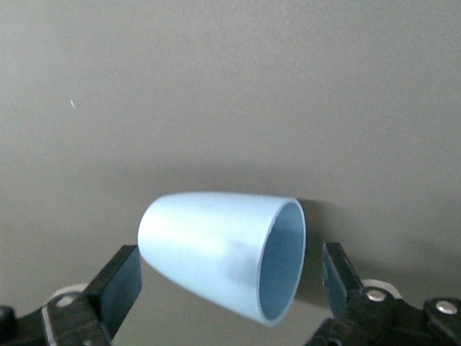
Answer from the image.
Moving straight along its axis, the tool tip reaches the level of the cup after 3.4 centimeters.
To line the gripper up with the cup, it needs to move 0.2 centimeters left.
